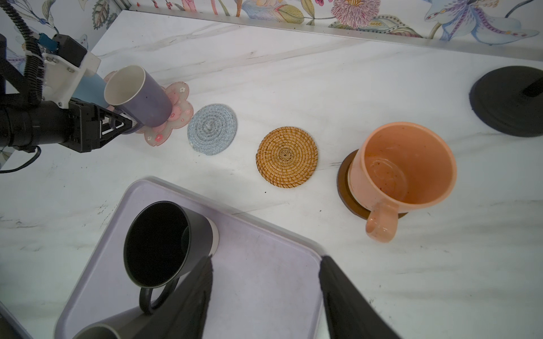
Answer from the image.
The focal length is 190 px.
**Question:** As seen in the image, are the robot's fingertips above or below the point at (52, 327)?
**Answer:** above

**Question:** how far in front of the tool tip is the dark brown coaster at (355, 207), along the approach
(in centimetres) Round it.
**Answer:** 16 cm

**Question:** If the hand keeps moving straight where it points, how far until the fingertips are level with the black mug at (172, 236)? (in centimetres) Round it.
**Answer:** 15 cm

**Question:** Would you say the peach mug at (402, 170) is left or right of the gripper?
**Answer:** right

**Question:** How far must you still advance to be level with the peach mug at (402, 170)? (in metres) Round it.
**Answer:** 0.18 m

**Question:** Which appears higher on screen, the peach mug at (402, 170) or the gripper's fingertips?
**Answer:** the peach mug at (402, 170)

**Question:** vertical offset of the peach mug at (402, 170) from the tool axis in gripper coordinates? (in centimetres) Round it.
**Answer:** 4 cm down

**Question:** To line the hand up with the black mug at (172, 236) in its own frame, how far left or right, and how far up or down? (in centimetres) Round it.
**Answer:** 14 cm to the left and 14 cm down

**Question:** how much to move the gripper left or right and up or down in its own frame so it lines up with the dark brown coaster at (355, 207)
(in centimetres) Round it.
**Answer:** 13 cm to the right and 9 cm down

